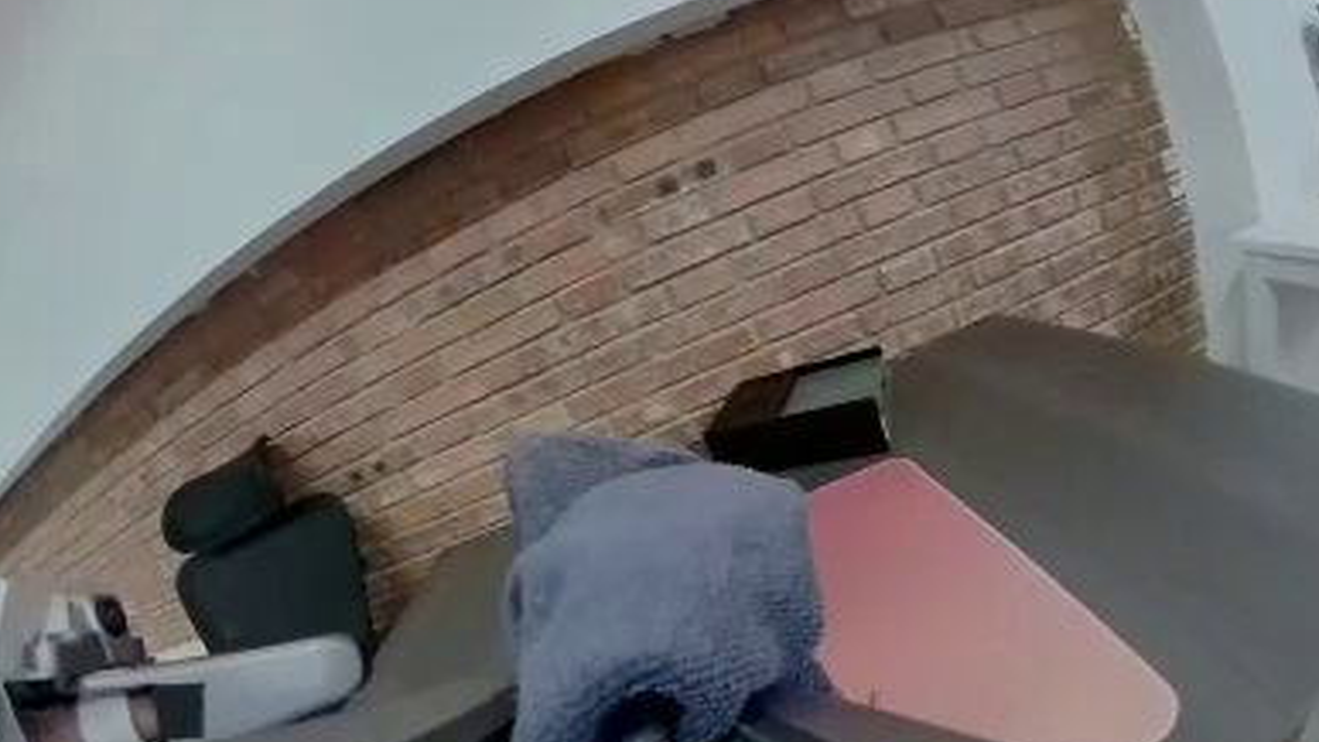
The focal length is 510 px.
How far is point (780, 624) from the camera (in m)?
0.090
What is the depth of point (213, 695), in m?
0.138
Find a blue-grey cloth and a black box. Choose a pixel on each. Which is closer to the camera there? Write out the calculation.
Blue-grey cloth: pixel (664, 586), depth ≈ 8.5 cm
Black box: pixel (821, 412), depth ≈ 65.1 cm
Comparison: 8.5 < 65.1
Answer: blue-grey cloth
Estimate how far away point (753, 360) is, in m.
0.905
